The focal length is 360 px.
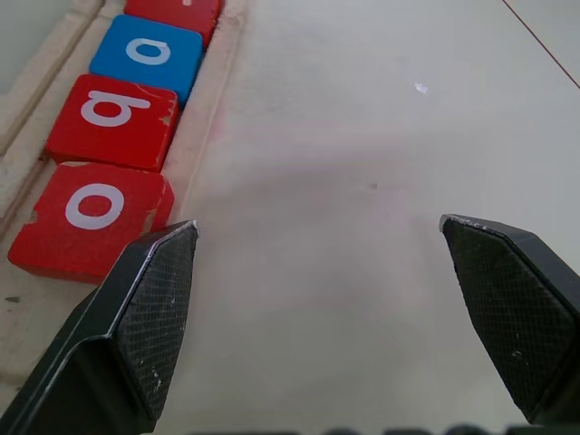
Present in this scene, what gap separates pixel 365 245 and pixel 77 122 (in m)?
0.095

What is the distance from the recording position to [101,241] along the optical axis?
0.288ft

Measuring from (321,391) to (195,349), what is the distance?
0.034m

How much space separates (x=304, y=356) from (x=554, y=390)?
0.180 feet

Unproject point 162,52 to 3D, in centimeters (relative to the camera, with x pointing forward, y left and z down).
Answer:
(12.4, 4.3, -5.8)

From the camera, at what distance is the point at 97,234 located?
3.49 inches

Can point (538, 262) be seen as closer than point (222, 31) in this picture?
Yes

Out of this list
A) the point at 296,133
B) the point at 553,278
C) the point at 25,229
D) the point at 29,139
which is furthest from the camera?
the point at 296,133

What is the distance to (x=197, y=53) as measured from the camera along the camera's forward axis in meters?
0.127

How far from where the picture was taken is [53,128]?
102mm

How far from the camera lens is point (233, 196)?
0.114m

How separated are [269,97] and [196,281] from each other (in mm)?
79

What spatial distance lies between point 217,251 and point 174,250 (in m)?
0.023

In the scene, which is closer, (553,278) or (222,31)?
(553,278)

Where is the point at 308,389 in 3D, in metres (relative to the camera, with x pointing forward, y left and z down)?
(0.092, -0.006, 0.045)

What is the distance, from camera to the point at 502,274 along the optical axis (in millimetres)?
73

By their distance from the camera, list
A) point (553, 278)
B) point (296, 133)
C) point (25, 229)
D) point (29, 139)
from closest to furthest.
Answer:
point (553, 278), point (25, 229), point (29, 139), point (296, 133)

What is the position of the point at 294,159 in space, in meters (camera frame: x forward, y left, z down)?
(0.128, -0.003, -0.021)

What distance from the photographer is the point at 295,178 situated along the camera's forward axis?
4.87 inches

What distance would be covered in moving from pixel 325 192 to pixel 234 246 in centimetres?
3.8

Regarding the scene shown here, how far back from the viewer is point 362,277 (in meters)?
0.110

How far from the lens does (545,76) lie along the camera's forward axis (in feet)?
0.579

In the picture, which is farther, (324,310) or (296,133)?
(296,133)
